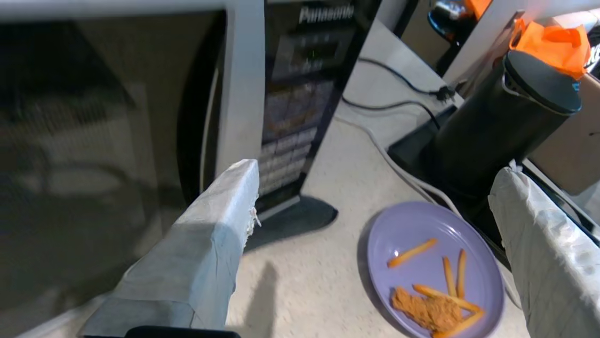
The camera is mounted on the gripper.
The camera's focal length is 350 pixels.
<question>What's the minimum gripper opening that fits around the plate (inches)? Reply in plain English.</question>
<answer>In reality, the plate is 7.5 in wide.</answer>
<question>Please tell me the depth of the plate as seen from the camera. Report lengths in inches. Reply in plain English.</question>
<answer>From the viewpoint of this photo, the plate is 18.6 in away.</answer>
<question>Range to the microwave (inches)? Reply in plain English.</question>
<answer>The microwave is at a depth of 6.9 in.</answer>
